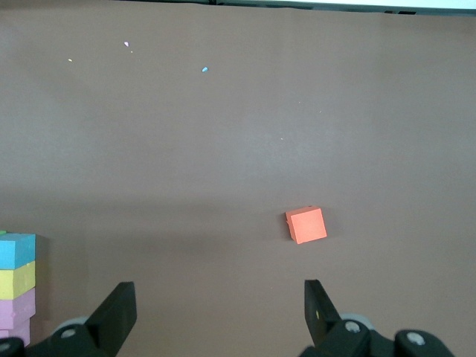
**Which way, right or left, should the view swing so the shot moves off the orange block @ (305, 221) and onto the blue block @ (17, 247)?**
Left.

**If the camera photo were rotated 180 degrees, which side of the blue block @ (17, 247) would the orange block @ (305, 221) appear on: right or left?**
Left.

